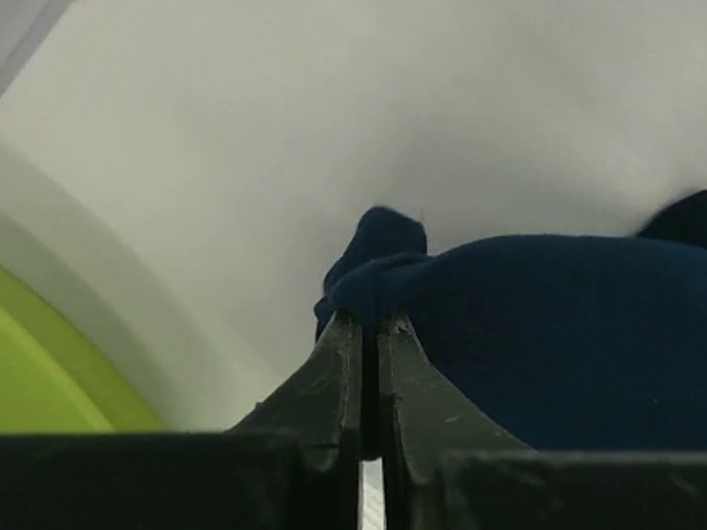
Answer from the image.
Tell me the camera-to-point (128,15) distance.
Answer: 0.377 m.
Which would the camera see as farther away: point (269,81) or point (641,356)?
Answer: Point (269,81).
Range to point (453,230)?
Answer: 0.352 m.
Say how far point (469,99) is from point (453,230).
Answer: 0.073 m.
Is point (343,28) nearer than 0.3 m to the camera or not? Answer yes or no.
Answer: No.
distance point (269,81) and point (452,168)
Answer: 0.117 m.
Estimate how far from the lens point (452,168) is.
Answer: 0.349 m.
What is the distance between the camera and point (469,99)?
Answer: 0.345 m.
